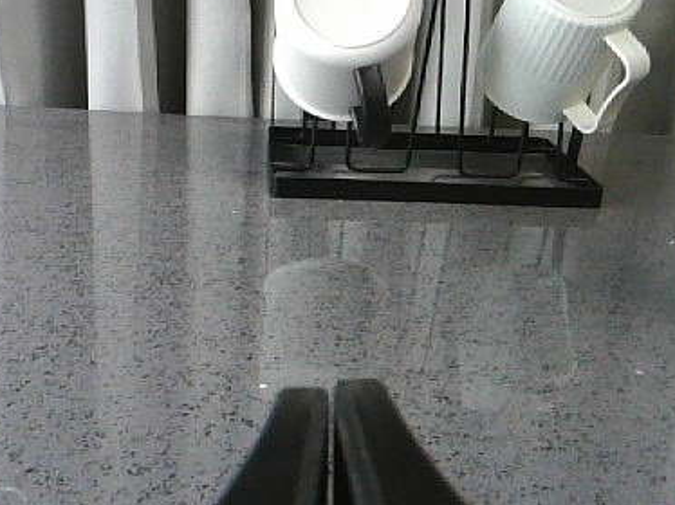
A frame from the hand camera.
What's the camera depth reading for point (318, 275)? Use centimetres.
Around 46.7 centimeters.
From where the camera stands, is point (87, 448) or point (175, 100) closer?
Point (87, 448) is nearer.
I'd like the distance from the camera to point (609, 145). Use centimetres.
Close to 74.3 centimeters.
What's the distance to point (64, 91) from the camera position? Use centimetres.
Its depth is about 76.7 centimeters.
